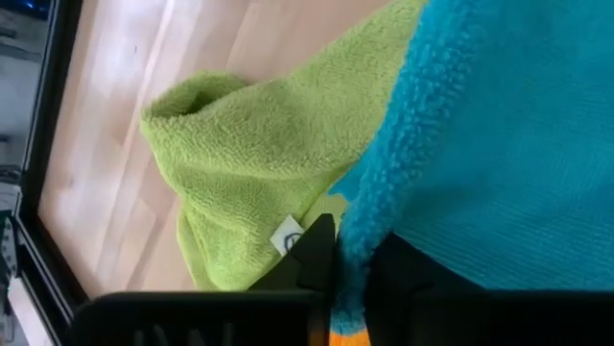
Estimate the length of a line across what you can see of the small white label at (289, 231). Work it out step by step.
True size ≈ 2.0 cm
Opposite edges: (276, 248), (297, 222)
Size in pixels = sqrt((297 - 276)^2 + (248 - 222)^2) = 33 px
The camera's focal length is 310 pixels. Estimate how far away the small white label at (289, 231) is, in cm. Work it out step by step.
Depth = focal length * true size / size in pixels = 310 * 2.0 / 33 = 18.8 cm
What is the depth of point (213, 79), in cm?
17.8
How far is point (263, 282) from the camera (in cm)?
6.1
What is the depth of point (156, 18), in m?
0.27
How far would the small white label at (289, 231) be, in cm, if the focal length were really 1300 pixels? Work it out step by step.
Depth = focal length * true size / size in pixels = 1300 * 2.0 / 33 = 78.8 cm
